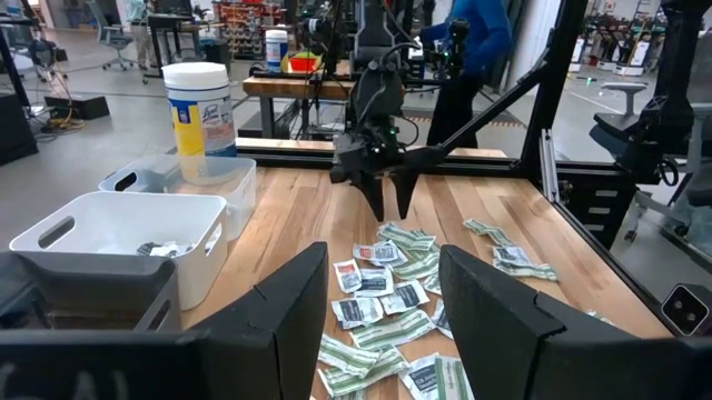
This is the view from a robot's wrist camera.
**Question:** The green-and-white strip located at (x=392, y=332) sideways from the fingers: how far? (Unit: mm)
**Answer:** Looks like 26 millimetres to the right.

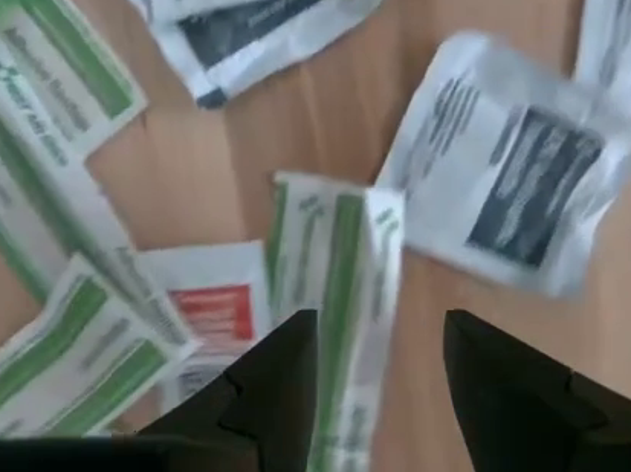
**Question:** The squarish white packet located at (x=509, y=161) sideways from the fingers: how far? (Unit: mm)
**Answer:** Looks like 29 millimetres to the right.

